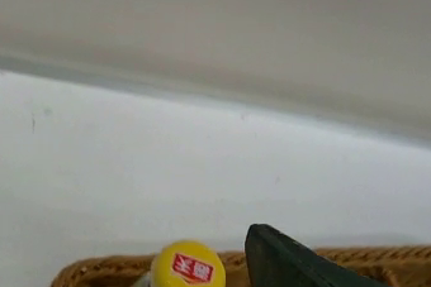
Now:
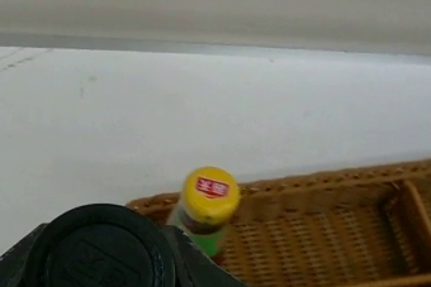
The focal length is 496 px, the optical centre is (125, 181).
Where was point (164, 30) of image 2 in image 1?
[132, 70]
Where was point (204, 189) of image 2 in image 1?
[183, 269]
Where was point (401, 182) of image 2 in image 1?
[379, 269]
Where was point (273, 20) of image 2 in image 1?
[248, 76]
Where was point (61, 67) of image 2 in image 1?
[13, 94]
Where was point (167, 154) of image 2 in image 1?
[123, 207]
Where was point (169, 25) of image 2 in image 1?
[138, 66]
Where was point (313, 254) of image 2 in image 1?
out of view
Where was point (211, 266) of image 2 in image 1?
on the gripper
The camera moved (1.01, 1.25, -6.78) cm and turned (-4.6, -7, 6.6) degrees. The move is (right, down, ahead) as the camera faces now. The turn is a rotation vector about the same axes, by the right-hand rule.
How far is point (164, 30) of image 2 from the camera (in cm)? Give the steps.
In image 1: (132, 70)
Lens distortion: small
Corrected for the turn = (132, 70) rotated by (4.6, 7, -6.6) degrees = (178, 23)
Disparity in x = 178 - 164 = 14 px
Pixels from centre = 178 - 125 = 53 px
Depth = (focal length · move right - pixels from centre · move ahead) / disparity = (496 · 1.01 - 53 · (-6.78)) / 14 = (500.96 - (-359.34)) / 14 = 860.3 / 14 = 61.4 cm
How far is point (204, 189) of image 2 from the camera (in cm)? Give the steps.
In image 1: (183, 269)
Lens distortion: small
Corrected for the turn = (183, 269) rotated by (4.6, 7, -6.6) degrees = (252, 219)
Disparity in x = 252 - 204 = 48 px
Pixels from centre = 252 - 125 = 127 px
Depth = (focal length · move right - pixels from centre · move ahead) / disparity = (496 · 1.01 - 127 · (-6.78)) / 48 = (500.96 - (-861.06)) / 48 = 1362.02 / 48 = 28.4 cm
